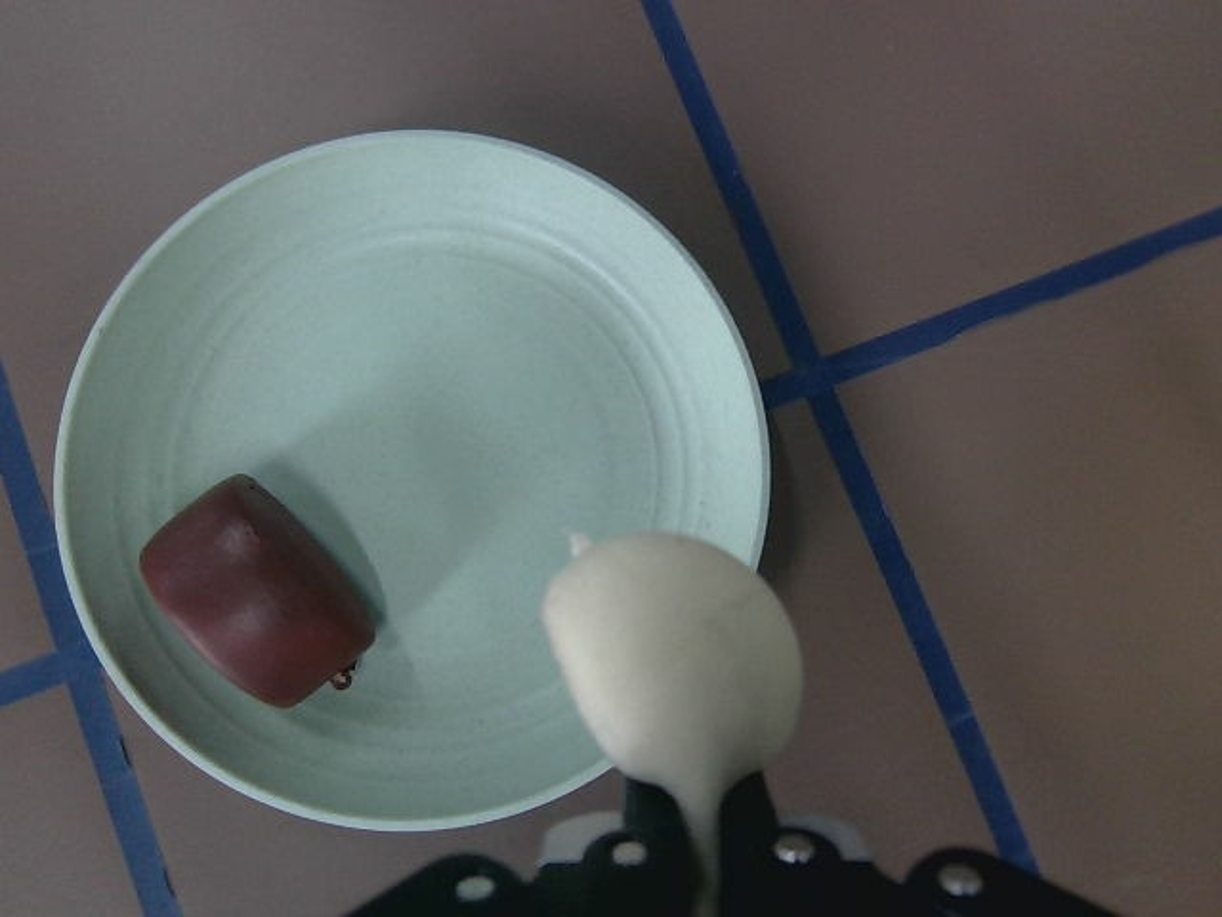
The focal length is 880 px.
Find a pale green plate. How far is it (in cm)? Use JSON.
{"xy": [430, 333], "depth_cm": 27.6}
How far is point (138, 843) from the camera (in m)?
0.255
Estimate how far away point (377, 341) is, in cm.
27.4
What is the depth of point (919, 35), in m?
0.306
